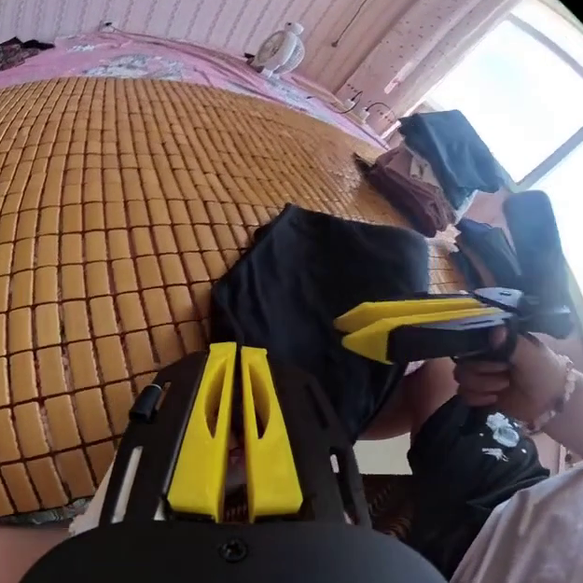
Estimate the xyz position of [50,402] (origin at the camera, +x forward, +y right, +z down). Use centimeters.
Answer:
(11.7, -16.4, 6.9)

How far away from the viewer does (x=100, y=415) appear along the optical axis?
13.4cm

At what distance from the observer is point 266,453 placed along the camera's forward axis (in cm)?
6.5

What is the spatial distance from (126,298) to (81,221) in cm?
10.6

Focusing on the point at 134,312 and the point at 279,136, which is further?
the point at 279,136

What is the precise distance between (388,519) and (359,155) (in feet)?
2.896

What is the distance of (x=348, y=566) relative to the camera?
0.034 metres

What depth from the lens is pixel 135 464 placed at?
5.3cm

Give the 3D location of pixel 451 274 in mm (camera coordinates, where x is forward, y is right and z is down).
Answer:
(683, 450, -64)

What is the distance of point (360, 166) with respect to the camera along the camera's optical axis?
0.746 metres

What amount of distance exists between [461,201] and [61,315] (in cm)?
81.5

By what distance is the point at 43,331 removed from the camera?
0.138 m

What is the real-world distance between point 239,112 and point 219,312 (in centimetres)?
56.0

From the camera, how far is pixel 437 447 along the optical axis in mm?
307

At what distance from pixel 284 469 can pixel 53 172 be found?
37.4cm

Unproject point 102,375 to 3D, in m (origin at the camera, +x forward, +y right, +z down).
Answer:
(0.149, -0.136, 0.056)

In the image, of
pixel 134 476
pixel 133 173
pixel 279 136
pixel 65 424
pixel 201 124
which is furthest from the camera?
pixel 279 136

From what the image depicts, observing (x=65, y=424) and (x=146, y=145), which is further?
(x=146, y=145)

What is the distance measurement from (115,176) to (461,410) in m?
0.571

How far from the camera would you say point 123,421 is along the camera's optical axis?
0.464 ft

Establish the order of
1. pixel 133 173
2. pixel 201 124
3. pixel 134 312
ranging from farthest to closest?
pixel 201 124 → pixel 133 173 → pixel 134 312

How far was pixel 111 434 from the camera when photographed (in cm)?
13.2
